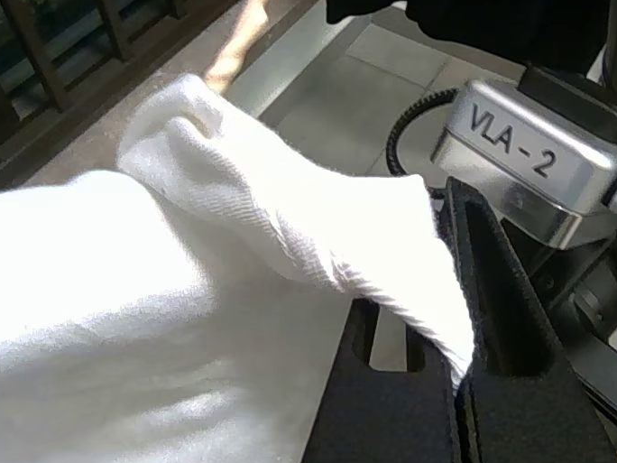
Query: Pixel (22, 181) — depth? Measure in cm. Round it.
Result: 88 centimetres.
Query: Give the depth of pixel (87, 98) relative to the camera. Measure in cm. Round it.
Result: 92 centimetres.
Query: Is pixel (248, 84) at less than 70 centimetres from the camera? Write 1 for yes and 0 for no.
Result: 0
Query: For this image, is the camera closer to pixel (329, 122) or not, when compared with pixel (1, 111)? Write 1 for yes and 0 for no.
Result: 0
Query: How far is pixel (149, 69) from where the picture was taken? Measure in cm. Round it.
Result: 100 centimetres.
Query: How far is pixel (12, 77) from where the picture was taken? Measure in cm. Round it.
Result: 85 centimetres.
